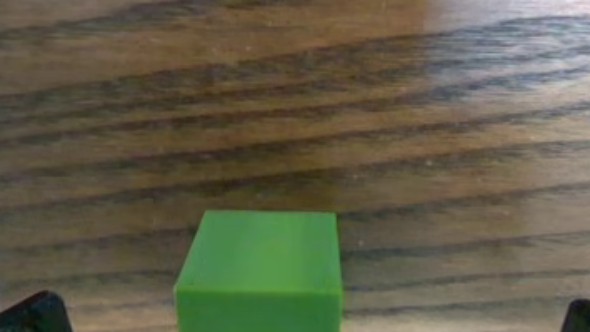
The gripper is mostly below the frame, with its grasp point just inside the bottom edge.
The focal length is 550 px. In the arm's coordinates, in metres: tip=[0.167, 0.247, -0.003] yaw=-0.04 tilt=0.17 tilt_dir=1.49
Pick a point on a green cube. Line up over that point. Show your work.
Green cube: at (260, 312)
Spot straight below the gripper: (314, 326)
Error right in the picture: about -0.008 m
Error up in the picture: about 0.012 m
Picture right, in the arm's axes = (cos(yaw), sin(yaw)) = (cos(-0.04), sin(-0.04)) = (0.999, -0.040)
Picture up, in the arm's axes = (-sin(yaw), cos(yaw)) = (0.040, 0.999)
Move = error right * picture right + error up * picture up = -0.008 * (0.999, -0.040) + 0.012 * (0.040, 0.999) = (-0.008, 0.012) m
Target = tip + move = (0.167, 0.247) + (-0.008, 0.012) = (0.159, 0.259) m
Length of the move = sqrt((-0.008)^2 + 0.012^2) = 0.014 m
Lined up before the move (within 0.02 m)? 0.014 < 0.02, so yes
